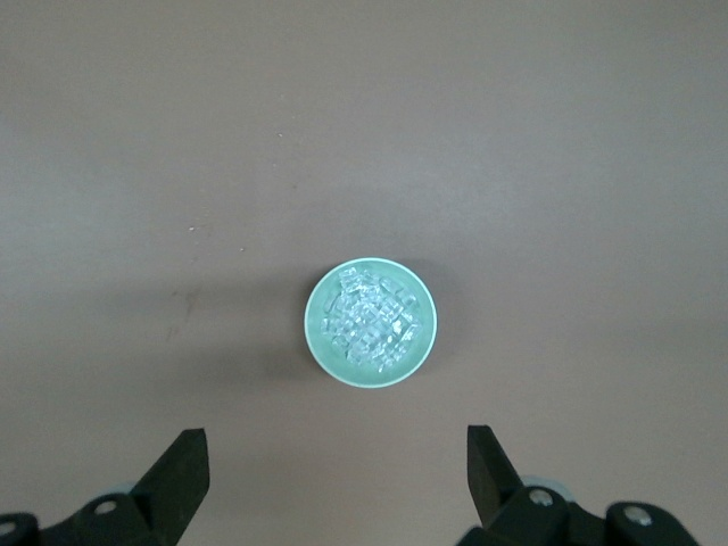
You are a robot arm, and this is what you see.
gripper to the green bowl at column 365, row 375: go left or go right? right
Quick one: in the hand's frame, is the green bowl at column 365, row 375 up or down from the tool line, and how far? down by 8.4 centimetres
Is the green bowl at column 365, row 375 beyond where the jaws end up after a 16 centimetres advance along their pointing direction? yes
